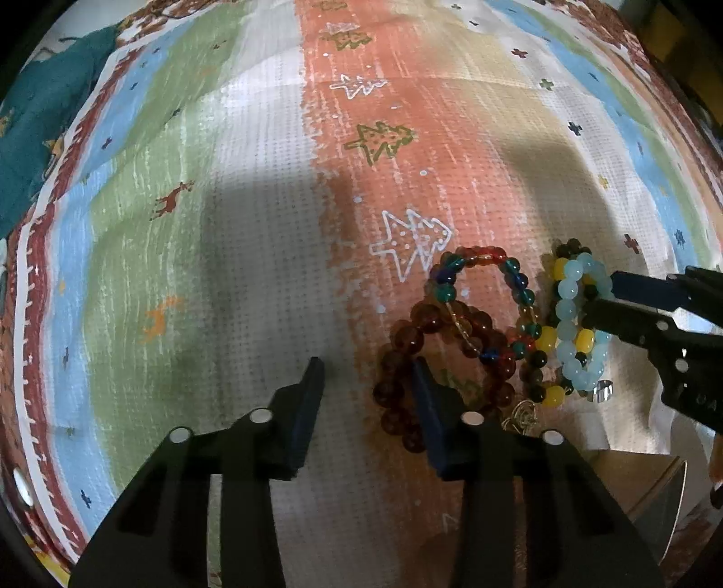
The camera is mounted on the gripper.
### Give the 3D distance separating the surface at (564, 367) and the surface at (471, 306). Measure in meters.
0.062 m.

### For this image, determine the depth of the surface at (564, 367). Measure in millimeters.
114 mm.

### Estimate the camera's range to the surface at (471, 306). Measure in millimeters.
129 mm.

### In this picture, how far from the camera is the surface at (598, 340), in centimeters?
12.3 cm.

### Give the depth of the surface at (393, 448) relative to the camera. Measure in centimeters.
11.4 cm.

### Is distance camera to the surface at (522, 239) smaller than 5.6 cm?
No.

